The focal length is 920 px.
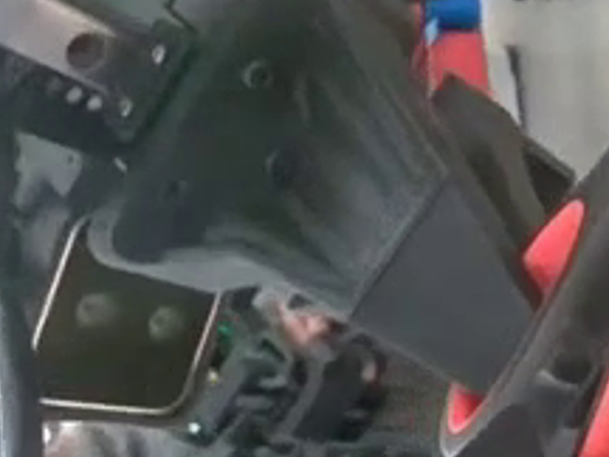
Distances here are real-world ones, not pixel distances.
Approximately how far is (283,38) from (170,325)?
0.295 ft

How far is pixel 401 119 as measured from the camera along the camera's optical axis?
0.447 ft

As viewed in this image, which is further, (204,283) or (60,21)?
(204,283)

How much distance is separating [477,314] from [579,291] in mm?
21

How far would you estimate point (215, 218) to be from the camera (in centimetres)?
15.1

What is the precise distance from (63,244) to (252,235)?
0.057m

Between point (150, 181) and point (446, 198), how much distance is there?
0.149 ft

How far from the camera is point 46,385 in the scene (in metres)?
0.201

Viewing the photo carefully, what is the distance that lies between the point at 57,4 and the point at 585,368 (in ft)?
0.298

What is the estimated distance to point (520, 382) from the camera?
0.121 metres

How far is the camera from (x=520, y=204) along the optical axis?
15.0 centimetres

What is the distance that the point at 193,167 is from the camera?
0.148 m

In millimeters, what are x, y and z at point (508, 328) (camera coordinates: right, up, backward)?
(30, -15, -134)

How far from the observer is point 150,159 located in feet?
0.484

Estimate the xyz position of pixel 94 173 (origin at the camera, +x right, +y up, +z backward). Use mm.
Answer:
(-35, 9, -169)

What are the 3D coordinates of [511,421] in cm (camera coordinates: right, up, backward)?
(2.3, -2.1, -9.7)

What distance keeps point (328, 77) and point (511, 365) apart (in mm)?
51

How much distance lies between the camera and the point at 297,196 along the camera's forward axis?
146 millimetres

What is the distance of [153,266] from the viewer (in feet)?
0.521
